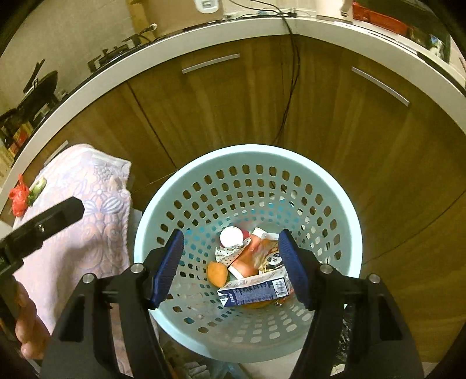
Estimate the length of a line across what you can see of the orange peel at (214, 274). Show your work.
Physical size ≈ 4.3 cm
Edges: (206, 274), (228, 274)
Apparent size = 228 - 206 = 22 px
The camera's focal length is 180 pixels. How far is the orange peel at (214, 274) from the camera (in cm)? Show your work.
Distance from the camera = focal length · physical size / apparent size = 180 · 4.3 / 22 = 35.2 cm
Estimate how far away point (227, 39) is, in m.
0.299
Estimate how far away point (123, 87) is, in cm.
30.8
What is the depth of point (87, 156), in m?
0.256
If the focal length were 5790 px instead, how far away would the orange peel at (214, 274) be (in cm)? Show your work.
Distance from the camera = focal length · physical size / apparent size = 5790 · 4.3 / 22 = 1131.7 cm
